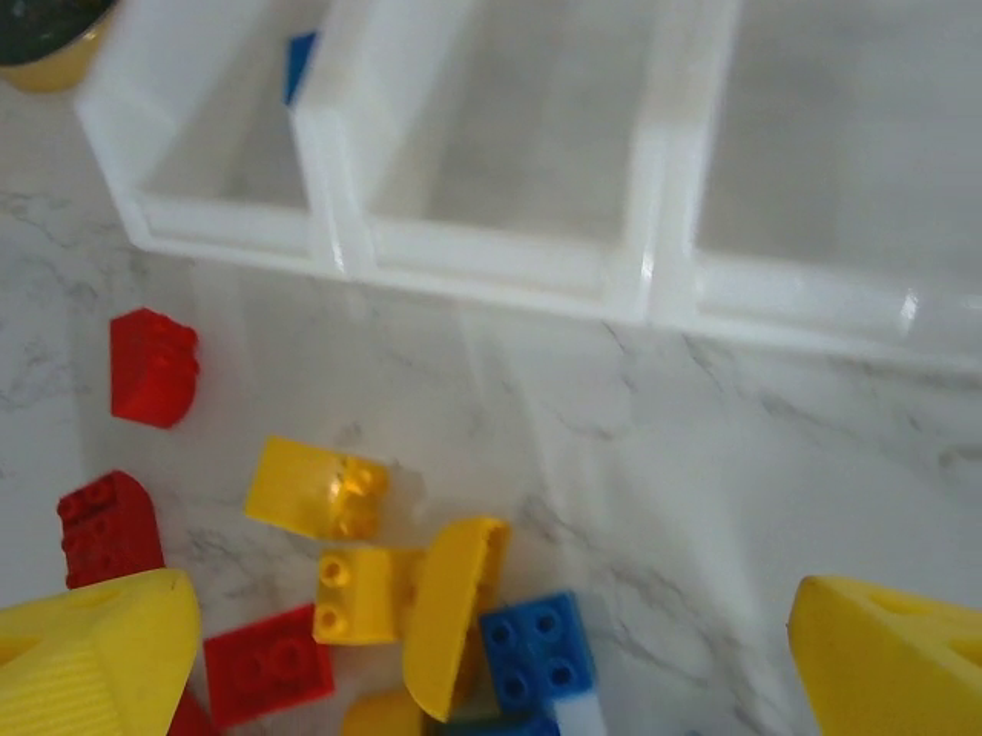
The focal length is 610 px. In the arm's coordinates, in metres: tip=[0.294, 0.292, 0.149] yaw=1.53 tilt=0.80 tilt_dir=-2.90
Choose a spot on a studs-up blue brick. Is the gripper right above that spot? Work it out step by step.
Studs-up blue brick: pixel (537, 650)
Where the gripper would land: (601, 592)
Gap right in the image ≈ -0.019 m
Gap up in the image ≈ -0.018 m
Image right, in the arm's axes = (cos(yaw), sin(yaw)) = (cos(1.53), sin(1.53)) = (0.041, 0.999)
Image up, in the arm's axes = (-sin(yaw), cos(yaw)) = (-0.999, 0.041)
Move = gap right × image right + gap up × image up = -0.019 × (0.041, 0.999) + (-0.018) × (-0.999, 0.041) = (0.017, -0.020) m
Goal = tip + move = (0.294, 0.292) + (0.017, -0.020) = (0.311, 0.272) m
Distance to move = √(0.017² + (-0.020)²) = 0.026 m
Lined up (within 0.02 m)? 0.026 ≥ 0.02, so no
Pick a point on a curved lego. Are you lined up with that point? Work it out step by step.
Curved lego: pixel (465, 555)
Where the gripper would land: (601, 592)
Gap right in the image ≈ -0.040 m
Gap up in the image ≈ 0.011 m
Image right, in the arm's axes = (cos(yaw), sin(yaw)) = (cos(1.53), sin(1.53)) = (0.041, 0.999)
Image up, in the arm's axes = (-sin(yaw), cos(yaw)) = (-0.999, 0.041)
Move = gap right × image right + gap up × image up = -0.040 × (0.041, 0.999) + 0.011 × (-0.999, 0.041) = (-0.013, -0.040) m
Goal = tip + move = (0.294, 0.292) + (-0.013, -0.040) = (0.281, 0.252) m
Distance to move = √((-0.013)² + (-0.040)²) = 0.042 m
Lined up (within 0.02 m)? 0.042 ≥ 0.02, so no
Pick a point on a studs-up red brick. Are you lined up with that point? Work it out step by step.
Studs-up red brick: pixel (151, 348)
Where the gripper would land: (601, 592)
Gap right in the image ≈ -0.188 m
Gap up in the image ≈ 0.099 m
Image right, in the arm's axes = (cos(yaw), sin(yaw)) = (cos(1.53), sin(1.53)) = (0.041, 0.999)
Image up, in the arm's axes = (-sin(yaw), cos(yaw)) = (-0.999, 0.041)
Move = gap right × image right + gap up × image up = -0.188 × (0.041, 0.999) + 0.099 × (-0.999, 0.041) = (-0.107, -0.184) m
Goal = tip + move = (0.294, 0.292) + (-0.107, -0.184) = (0.187, 0.108) m
Distance to move = √((-0.107)² + (-0.184)²) = 0.213 m
Lined up (within 0.02 m)? 0.213 ≥ 0.02, so no
